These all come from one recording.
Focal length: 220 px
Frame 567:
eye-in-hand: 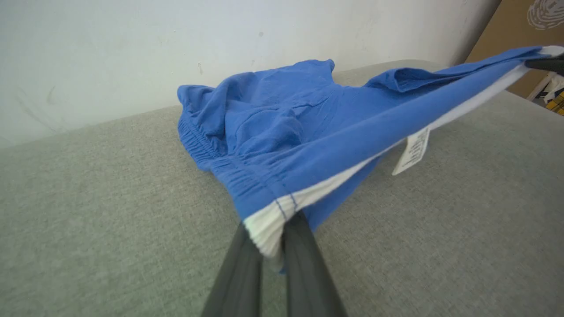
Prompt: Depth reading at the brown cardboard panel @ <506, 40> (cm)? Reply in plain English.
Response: I'd estimate 72.1cm.

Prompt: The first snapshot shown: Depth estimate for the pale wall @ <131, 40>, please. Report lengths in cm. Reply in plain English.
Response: 31.7cm, roughly.

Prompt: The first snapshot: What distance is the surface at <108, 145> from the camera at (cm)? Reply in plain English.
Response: Roughly 21.5cm.

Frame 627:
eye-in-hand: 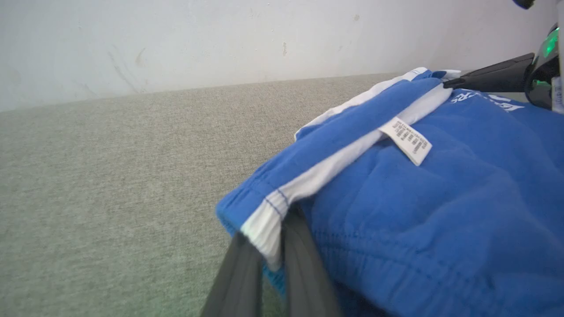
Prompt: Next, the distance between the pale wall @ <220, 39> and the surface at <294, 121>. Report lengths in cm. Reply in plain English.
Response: Around 23.9cm.

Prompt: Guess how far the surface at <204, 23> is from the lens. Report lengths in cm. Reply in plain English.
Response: Close to 31.6cm.

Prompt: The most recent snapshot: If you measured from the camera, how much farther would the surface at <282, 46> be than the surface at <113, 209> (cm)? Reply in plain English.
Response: The surface at <282, 46> is 24.8cm farther back.

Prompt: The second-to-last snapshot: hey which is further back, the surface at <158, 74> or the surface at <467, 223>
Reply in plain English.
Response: I think the surface at <158, 74>.

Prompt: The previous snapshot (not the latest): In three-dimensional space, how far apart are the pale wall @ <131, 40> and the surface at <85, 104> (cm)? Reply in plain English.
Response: About 13.5cm, straight-line.

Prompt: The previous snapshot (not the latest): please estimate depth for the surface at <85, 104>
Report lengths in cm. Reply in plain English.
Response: The surface at <85, 104> sits about 34.1cm away.

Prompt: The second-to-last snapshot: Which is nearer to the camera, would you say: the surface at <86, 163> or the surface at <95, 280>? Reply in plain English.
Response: Pretty sure it's the surface at <95, 280>.

